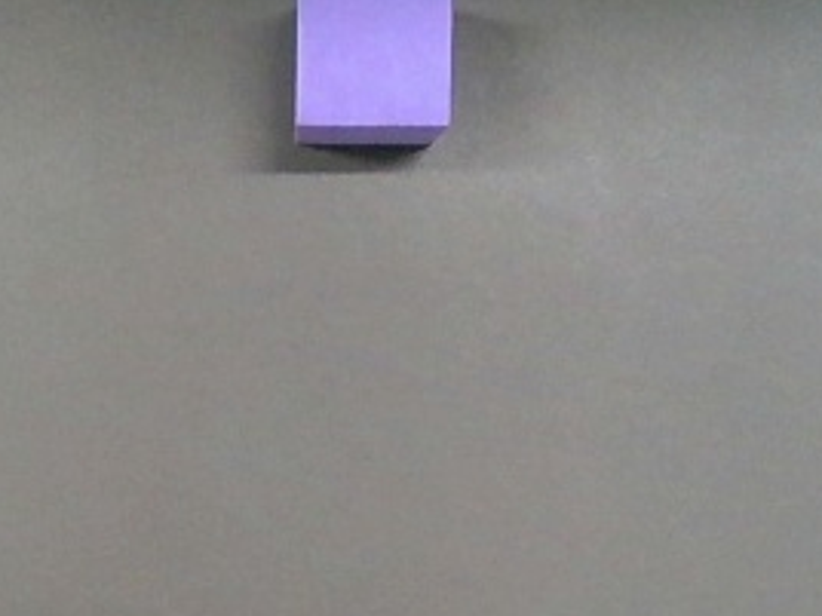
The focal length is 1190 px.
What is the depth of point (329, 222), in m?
0.533
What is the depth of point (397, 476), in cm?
55.0
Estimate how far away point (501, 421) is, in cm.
54.6
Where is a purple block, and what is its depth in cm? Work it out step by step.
Location: (375, 26)
Edge pixels: (299, 58), (449, 58)
Size in the image = 449 − 299 = 150 px
Physical size ≈ 6.0 cm
Depth = focal length × physical size ÷ size in the image = 1190 × 6.0 ÷ 150 = 47.6 cm
